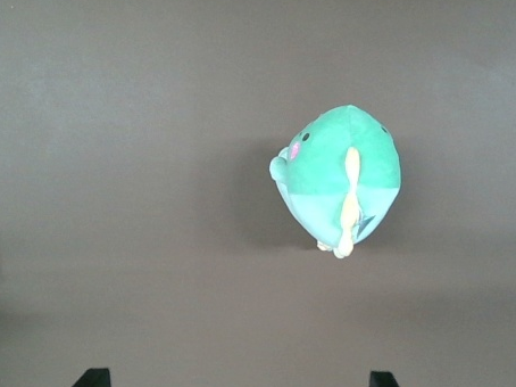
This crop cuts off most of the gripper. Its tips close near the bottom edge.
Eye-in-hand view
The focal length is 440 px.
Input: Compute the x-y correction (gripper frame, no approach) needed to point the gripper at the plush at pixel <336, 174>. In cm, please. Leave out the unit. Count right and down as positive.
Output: [6.5, -7.4]
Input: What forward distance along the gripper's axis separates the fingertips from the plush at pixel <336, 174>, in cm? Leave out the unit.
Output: 21.0
